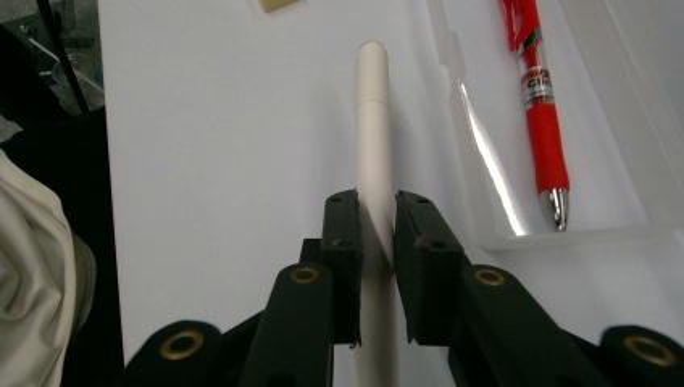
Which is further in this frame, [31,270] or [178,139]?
[31,270]

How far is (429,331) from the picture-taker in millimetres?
73

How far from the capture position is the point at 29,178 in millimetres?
265

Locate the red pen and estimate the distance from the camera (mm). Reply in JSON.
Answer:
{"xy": [539, 104], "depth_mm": 149}

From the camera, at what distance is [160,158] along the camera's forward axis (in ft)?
0.543

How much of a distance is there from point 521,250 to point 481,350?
0.090m

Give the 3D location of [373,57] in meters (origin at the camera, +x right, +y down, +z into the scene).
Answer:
(0.011, -0.048, 0.124)

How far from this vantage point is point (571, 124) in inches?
6.15

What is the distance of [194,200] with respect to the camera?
0.156 meters

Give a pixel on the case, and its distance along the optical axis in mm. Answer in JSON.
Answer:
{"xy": [613, 97], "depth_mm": 160}

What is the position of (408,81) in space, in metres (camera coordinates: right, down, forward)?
(0.033, -0.055, 0.171)

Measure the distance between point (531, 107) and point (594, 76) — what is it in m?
0.043

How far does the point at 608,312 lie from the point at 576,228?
32mm

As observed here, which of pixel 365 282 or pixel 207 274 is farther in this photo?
pixel 207 274

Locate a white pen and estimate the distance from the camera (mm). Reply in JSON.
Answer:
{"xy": [371, 137], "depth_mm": 107}

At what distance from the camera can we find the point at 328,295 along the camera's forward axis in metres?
0.063

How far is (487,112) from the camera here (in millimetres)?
162

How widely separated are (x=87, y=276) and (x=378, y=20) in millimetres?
257

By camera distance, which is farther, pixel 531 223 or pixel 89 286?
pixel 89 286

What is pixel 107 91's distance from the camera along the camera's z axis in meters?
0.183
